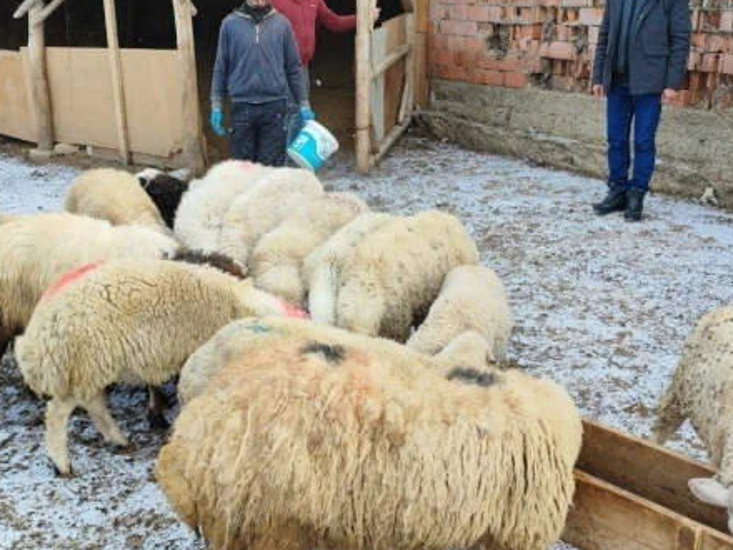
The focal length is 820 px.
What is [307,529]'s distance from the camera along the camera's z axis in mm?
2833

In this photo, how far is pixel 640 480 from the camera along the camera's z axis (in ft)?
10.7

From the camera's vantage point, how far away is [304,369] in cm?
292

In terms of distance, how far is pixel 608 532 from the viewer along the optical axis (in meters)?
2.93

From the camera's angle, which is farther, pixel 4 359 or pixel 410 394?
pixel 4 359

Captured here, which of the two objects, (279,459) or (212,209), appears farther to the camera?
(212,209)

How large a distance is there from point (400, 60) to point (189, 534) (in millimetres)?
8612

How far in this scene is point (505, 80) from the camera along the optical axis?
10397 millimetres

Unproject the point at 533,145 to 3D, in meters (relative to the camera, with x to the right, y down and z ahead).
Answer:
(2.09, -1.61, 10.19)

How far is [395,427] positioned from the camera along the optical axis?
110 inches

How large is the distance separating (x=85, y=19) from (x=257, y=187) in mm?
11130

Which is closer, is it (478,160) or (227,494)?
(227,494)

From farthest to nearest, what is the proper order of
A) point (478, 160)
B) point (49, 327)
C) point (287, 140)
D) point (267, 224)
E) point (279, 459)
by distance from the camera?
1. point (478, 160)
2. point (287, 140)
3. point (267, 224)
4. point (49, 327)
5. point (279, 459)

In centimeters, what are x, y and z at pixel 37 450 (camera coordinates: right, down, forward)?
(-177, 95, 446)

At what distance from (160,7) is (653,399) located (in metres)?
15.6

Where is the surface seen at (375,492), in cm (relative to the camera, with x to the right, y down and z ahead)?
(3, 74, 277)

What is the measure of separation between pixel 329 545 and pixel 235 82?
5276 millimetres

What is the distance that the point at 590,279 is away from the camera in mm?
6590

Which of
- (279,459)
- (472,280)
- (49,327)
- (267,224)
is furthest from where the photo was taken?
(267,224)

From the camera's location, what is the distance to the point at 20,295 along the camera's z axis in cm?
484

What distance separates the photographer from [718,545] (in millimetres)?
2589

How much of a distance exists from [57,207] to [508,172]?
17.0 feet

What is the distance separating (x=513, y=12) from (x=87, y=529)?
8.27 m
